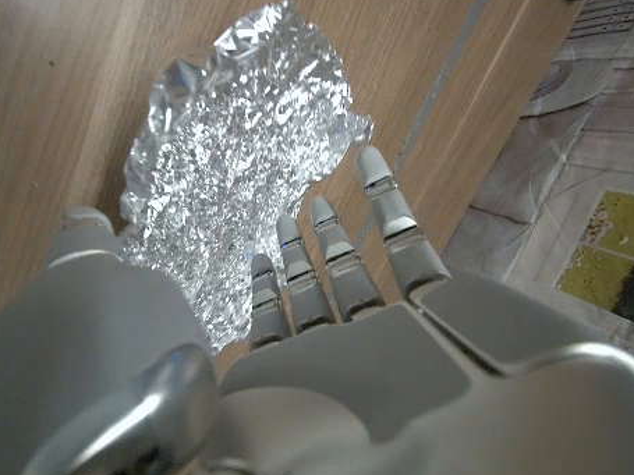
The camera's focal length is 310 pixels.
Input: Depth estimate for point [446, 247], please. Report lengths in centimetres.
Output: The camera sees point [446, 247] at a depth of 67.1 centimetres.
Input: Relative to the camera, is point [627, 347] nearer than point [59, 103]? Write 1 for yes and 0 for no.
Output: 0
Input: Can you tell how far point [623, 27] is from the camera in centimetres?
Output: The estimated depth of point [623, 27] from the camera is 57.1 centimetres.
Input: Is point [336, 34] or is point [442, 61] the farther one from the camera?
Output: Depth comparison of point [336, 34] and point [442, 61]: the farther is point [442, 61].
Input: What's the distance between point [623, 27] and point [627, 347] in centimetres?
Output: A straight line from point [623, 27] to point [627, 347] would be 45.4 centimetres long.
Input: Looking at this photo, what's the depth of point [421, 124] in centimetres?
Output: Measured from the camera, point [421, 124] is 46.3 centimetres away.
